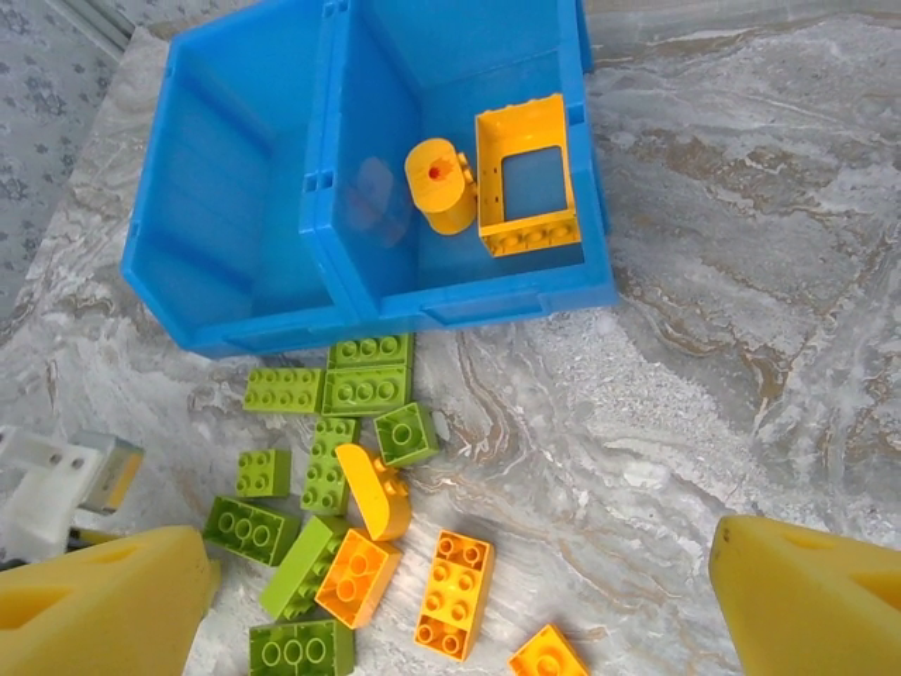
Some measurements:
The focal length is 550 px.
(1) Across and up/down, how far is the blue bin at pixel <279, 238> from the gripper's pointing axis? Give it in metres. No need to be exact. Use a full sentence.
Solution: To line the gripper up with the blue bin at pixel <279, 238> in its own frame, it should move 0.15 metres to the left and 0.05 metres down.
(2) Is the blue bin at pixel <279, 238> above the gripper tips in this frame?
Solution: Yes.
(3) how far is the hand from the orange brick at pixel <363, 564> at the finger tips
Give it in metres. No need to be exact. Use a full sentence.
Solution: The separation between the fingertips and the orange brick at pixel <363, 564> measures 0.27 metres.
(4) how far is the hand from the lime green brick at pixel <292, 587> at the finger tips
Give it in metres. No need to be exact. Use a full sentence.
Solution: The separation between the fingertips and the lime green brick at pixel <292, 587> measures 0.28 metres.
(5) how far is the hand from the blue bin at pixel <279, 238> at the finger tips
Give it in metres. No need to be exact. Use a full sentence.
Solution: The separation between the fingertips and the blue bin at pixel <279, 238> measures 0.42 metres.
